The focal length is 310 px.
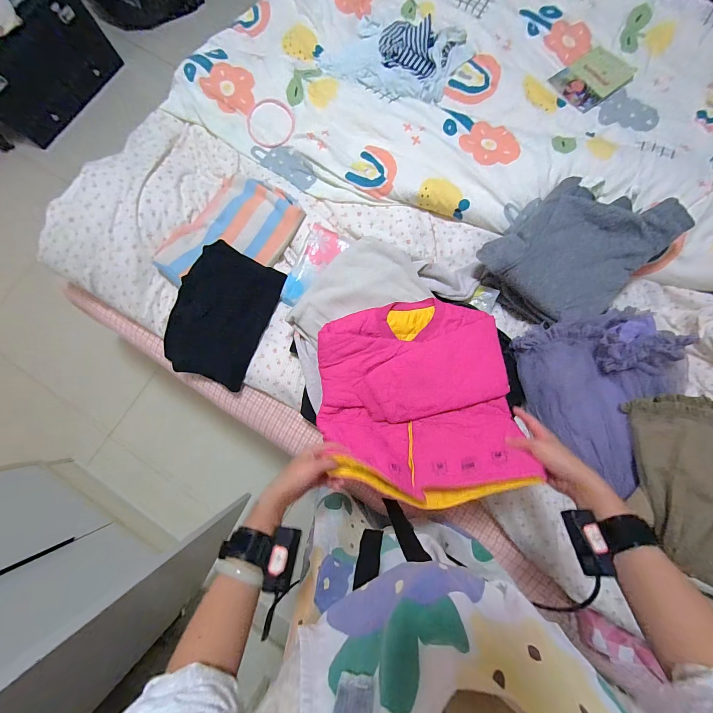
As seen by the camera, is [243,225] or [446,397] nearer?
[446,397]

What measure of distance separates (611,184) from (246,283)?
0.88 meters

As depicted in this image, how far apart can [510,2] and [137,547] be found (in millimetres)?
2104

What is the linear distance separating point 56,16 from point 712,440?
8.726 ft

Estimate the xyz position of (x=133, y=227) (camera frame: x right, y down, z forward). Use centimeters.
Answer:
(-51.8, -29.9, 72.8)

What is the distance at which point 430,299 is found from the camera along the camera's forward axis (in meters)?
0.66

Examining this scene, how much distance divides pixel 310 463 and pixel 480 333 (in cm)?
42.0

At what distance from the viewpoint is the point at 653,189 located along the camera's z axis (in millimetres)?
715

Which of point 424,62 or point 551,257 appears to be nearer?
point 551,257

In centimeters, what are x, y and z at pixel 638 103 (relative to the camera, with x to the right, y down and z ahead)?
(77.6, -69.6, 86.1)

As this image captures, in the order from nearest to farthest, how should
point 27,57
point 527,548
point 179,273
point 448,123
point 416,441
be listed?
1. point 416,441
2. point 527,548
3. point 179,273
4. point 448,123
5. point 27,57

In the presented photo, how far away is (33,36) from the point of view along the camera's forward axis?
1.34 m

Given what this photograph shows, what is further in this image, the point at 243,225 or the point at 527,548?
the point at 243,225

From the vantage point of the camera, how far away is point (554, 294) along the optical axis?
2.237 feet

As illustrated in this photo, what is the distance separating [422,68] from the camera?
86.7cm

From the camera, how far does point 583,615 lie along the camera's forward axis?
2.235 feet

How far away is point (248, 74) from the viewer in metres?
0.82

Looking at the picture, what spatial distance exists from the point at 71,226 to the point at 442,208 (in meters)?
0.85

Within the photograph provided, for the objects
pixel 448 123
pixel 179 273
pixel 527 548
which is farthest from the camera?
pixel 448 123

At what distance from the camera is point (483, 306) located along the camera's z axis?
0.77m

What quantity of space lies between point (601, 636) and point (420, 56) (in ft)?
4.81

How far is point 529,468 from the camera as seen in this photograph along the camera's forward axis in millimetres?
459

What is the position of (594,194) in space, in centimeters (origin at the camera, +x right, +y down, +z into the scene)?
(50.6, -34.5, 66.7)
